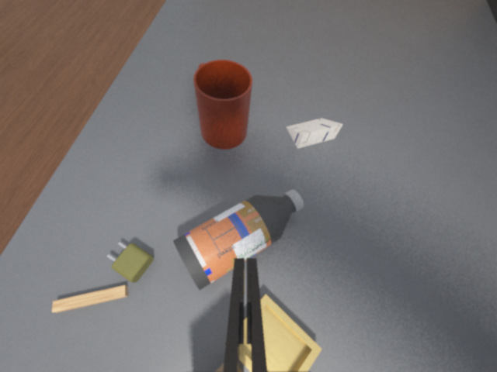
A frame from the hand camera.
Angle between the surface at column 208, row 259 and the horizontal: 25 degrees
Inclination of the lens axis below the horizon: 63 degrees
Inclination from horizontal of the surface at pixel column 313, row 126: 38 degrees
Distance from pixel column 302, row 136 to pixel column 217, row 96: 16 centimetres
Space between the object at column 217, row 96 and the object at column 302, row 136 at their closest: 7 centimetres
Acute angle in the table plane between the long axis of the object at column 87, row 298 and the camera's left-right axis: 13 degrees
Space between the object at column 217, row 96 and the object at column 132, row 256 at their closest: 19 centimetres
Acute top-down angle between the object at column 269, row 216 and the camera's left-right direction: 33 degrees
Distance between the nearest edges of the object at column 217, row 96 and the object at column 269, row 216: 11 centimetres
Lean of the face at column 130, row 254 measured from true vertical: 90 degrees
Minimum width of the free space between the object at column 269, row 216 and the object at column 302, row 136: 10 centimetres
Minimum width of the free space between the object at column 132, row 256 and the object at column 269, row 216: 3 centimetres
